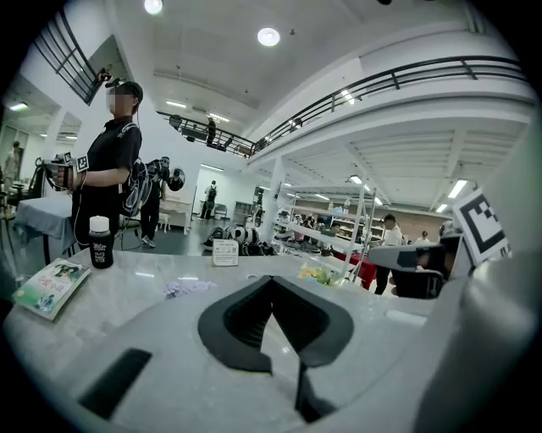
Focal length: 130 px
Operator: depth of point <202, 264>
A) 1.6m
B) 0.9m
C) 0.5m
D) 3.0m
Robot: C) 0.5m
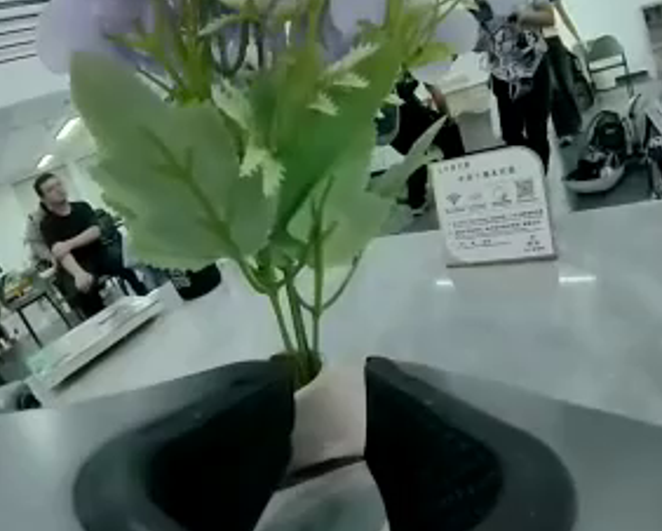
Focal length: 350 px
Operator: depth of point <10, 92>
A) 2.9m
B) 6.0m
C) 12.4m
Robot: A) 2.9m
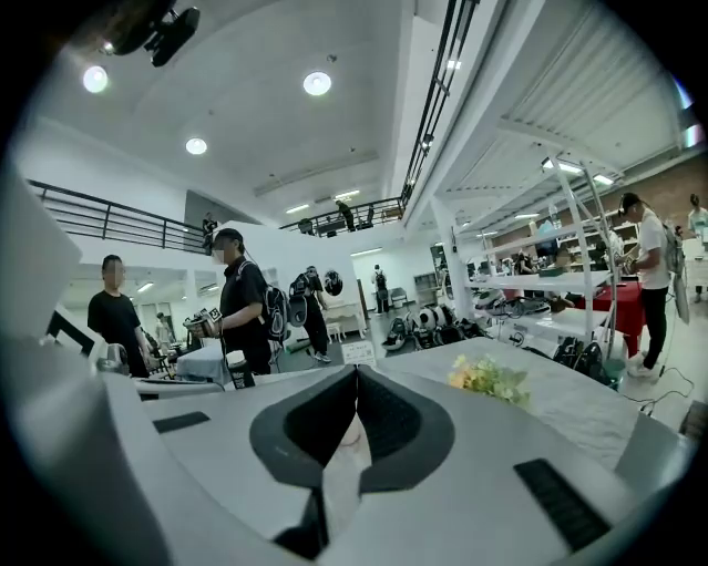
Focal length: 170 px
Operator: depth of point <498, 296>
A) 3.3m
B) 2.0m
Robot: B) 2.0m
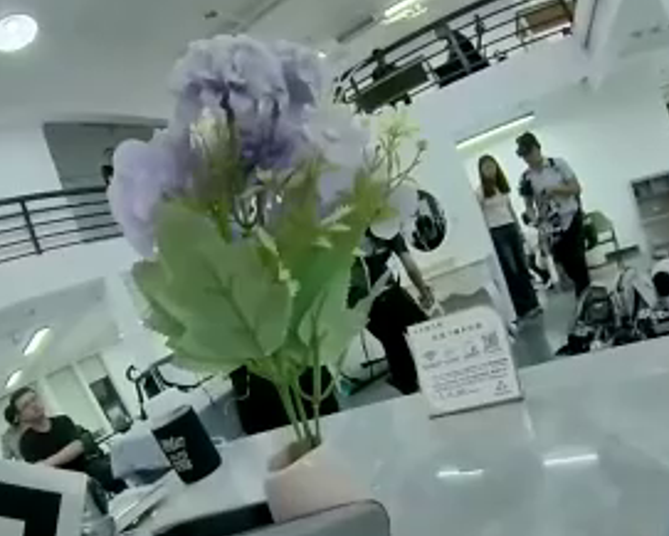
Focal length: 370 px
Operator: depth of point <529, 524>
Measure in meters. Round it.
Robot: 0.2m
